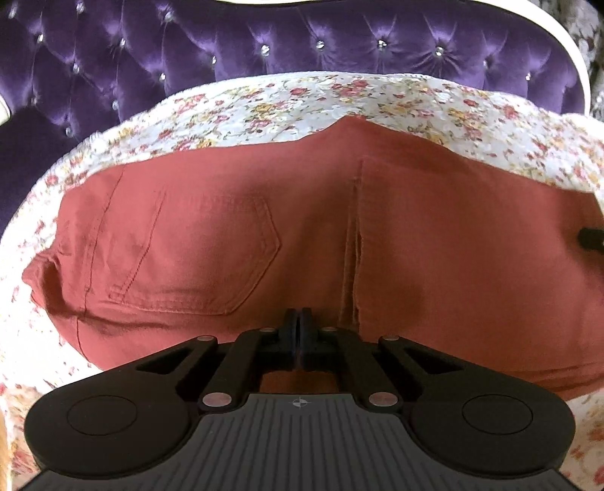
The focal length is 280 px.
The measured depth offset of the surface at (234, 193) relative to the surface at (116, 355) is 0.065 m.
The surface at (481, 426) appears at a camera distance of 0.044 m.
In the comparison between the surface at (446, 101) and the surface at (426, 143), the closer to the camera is the surface at (426, 143).
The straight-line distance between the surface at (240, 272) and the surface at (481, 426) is 0.152 m.
